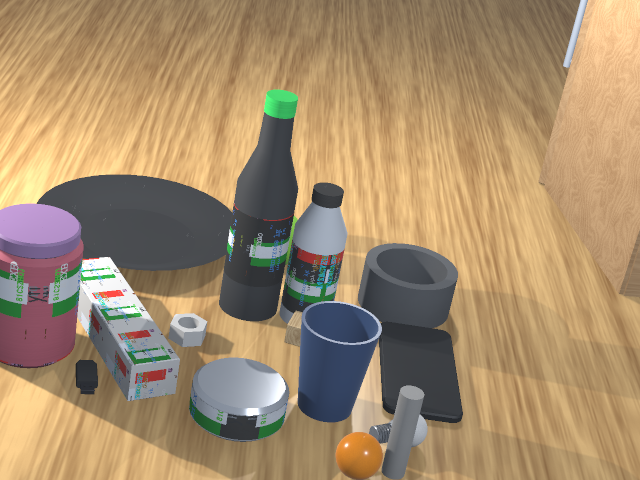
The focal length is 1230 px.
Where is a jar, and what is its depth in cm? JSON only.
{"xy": [38, 284], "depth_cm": 105.4}
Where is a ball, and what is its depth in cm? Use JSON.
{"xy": [359, 455], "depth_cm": 101.4}
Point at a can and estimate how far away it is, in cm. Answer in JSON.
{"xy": [238, 399], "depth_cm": 105.0}
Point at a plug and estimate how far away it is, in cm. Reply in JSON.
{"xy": [86, 376], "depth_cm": 108.8}
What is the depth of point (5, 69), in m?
1.71
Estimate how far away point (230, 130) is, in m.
1.66
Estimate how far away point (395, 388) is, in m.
1.16
